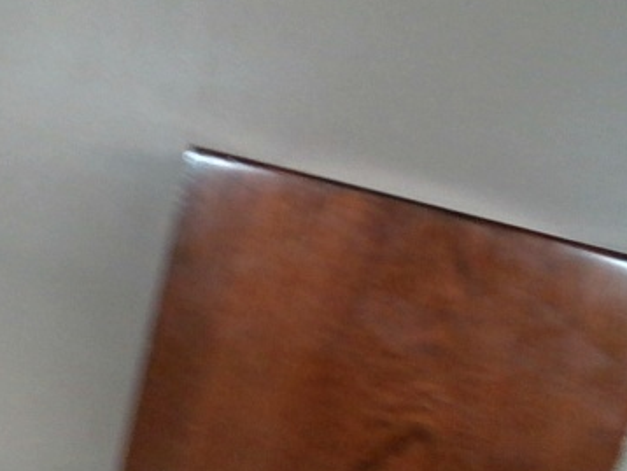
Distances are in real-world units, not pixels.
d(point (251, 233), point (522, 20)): 12.2 inches.
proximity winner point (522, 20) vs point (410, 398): Point (410, 398).
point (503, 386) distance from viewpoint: 13.8 inches.
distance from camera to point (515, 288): 13.6 inches.
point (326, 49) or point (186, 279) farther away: Point (326, 49).
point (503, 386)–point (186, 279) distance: 6.9 inches.
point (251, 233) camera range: 14.3 inches.
